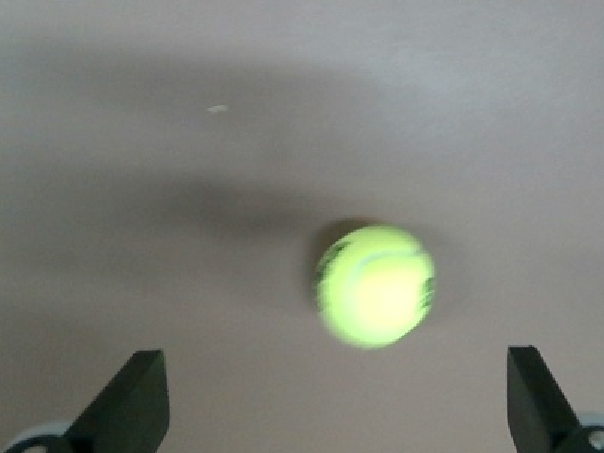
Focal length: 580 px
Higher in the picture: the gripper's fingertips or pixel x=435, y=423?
the gripper's fingertips

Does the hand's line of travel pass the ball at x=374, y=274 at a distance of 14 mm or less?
no

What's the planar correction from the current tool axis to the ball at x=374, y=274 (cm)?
right: 1.2 cm and down: 3.1 cm

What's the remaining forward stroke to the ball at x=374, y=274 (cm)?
approximately 16.5 cm

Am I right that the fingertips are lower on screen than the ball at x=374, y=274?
yes

